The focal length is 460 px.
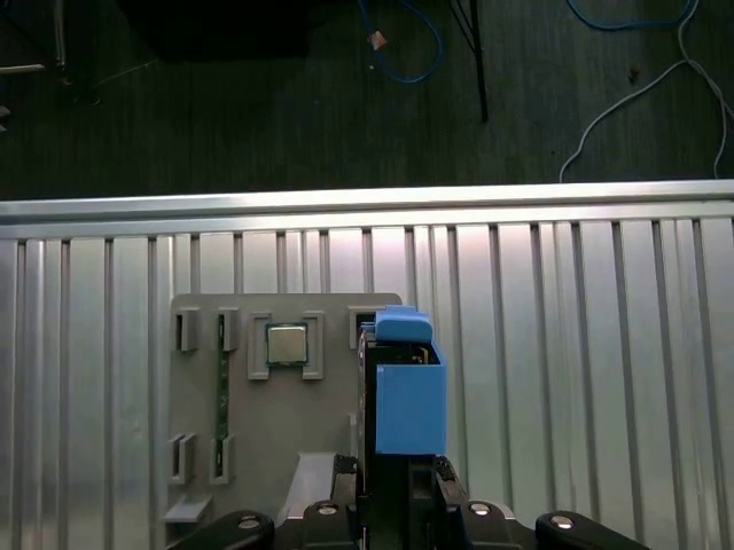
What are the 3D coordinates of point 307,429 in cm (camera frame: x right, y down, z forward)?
(-5.2, 13.1, 39.7)

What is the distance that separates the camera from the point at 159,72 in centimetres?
125.7

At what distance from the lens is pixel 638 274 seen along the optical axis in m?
0.42

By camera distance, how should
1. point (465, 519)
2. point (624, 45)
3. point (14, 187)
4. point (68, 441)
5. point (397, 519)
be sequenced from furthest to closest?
point (624, 45) → point (14, 187) → point (68, 441) → point (397, 519) → point (465, 519)

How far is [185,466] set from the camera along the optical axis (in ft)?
1.22

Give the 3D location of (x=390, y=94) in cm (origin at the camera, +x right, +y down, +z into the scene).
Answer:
(6.5, -52.4, 127.5)

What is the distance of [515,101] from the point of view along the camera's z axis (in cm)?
129.0

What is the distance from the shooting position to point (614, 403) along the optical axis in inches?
16.28

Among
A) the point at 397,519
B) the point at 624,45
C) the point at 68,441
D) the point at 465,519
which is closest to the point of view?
the point at 465,519

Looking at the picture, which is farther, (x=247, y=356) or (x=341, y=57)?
(x=341, y=57)

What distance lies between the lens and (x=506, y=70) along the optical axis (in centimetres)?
129.7

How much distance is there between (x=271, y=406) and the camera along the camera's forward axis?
397mm

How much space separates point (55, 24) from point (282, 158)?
689mm

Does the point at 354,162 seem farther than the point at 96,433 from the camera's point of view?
Yes

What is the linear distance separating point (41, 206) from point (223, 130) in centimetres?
91.5

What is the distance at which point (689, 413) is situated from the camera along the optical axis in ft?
1.36

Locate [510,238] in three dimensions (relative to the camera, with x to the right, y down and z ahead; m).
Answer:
(0.135, -0.039, 0.425)

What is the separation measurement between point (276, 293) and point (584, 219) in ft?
0.97

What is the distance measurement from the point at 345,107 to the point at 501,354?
1031mm

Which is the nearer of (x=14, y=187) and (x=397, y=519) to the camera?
(x=397, y=519)

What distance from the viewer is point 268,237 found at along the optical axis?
1.365 ft

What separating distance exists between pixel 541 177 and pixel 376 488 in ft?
4.24

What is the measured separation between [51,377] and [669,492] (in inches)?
22.33
